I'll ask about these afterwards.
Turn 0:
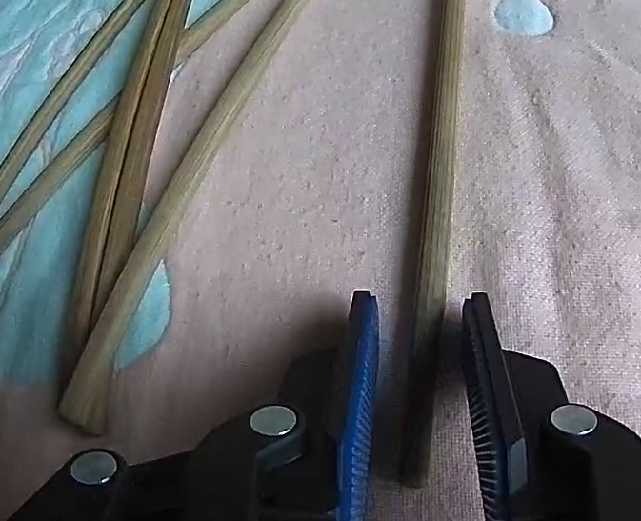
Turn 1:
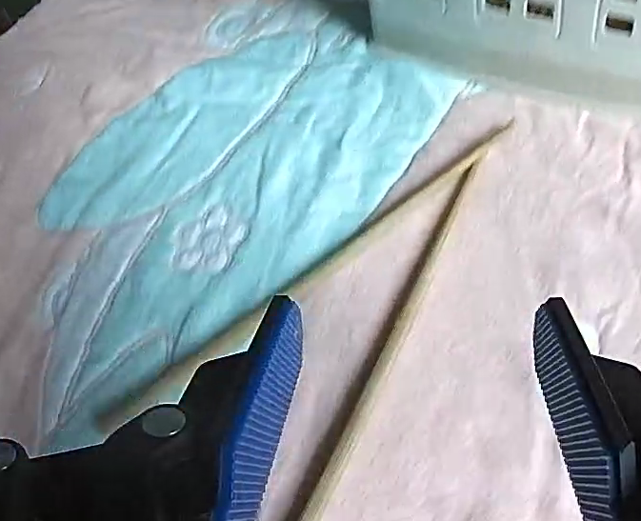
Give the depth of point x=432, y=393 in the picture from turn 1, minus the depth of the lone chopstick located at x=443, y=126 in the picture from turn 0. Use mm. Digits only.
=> 65
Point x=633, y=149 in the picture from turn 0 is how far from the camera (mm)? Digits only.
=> 136
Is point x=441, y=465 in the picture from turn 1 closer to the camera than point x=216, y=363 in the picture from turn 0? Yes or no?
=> No
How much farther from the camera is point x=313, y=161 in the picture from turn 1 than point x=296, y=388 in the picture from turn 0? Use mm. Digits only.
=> 197
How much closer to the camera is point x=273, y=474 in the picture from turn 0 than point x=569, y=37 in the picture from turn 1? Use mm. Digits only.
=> 172
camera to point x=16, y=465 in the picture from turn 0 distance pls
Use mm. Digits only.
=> 138
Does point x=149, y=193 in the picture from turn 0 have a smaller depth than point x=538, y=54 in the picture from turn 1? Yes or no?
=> Yes
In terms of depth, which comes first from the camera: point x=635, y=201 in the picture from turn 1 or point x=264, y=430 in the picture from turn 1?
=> point x=264, y=430 in the picture from turn 1
